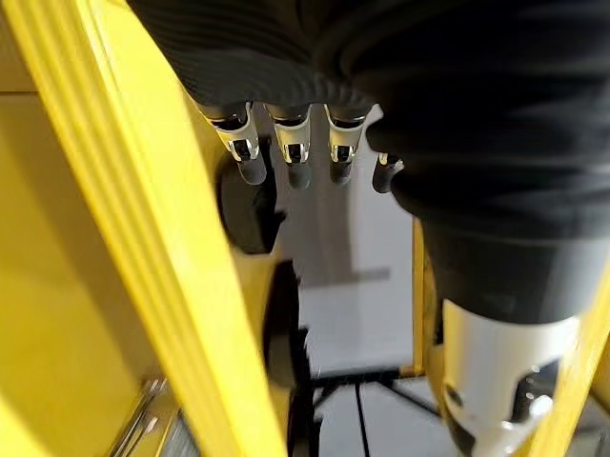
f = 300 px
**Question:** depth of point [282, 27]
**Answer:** 6.2 centimetres

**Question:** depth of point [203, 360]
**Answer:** 28.8 centimetres

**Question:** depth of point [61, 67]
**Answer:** 17.6 centimetres

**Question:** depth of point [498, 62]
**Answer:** 4.3 centimetres

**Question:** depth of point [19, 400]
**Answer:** 43.9 centimetres

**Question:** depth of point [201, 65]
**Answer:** 8.1 centimetres

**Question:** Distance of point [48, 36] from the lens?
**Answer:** 16.9 centimetres

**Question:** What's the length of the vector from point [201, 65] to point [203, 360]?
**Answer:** 27.1 centimetres

